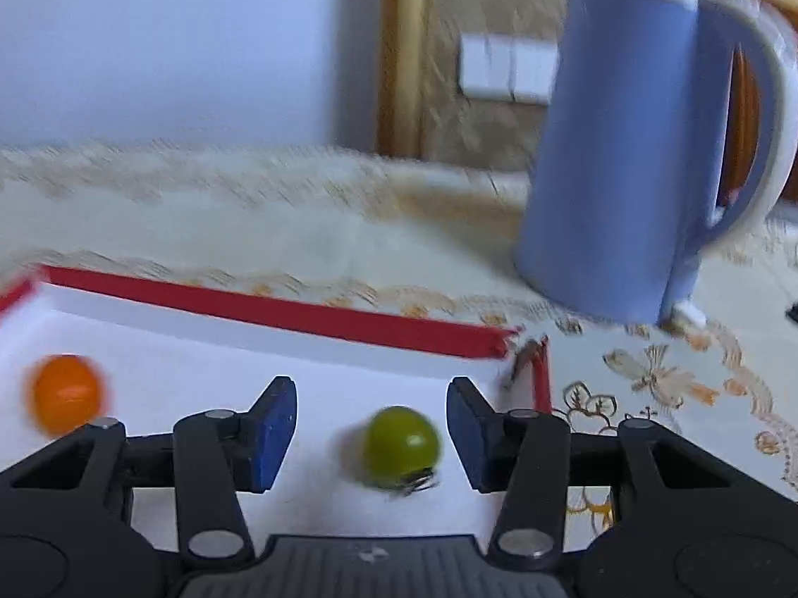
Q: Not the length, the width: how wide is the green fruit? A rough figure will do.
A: around 0.03 metres
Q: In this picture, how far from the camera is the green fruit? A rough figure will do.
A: around 0.20 metres
